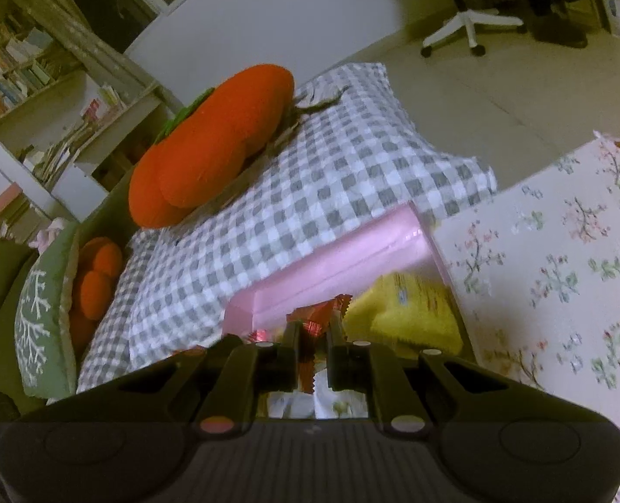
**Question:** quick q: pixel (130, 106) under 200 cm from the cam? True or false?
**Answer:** True

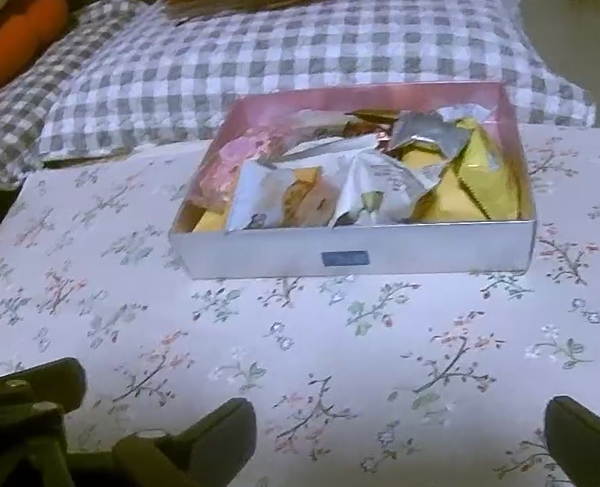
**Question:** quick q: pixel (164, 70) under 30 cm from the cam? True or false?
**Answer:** False

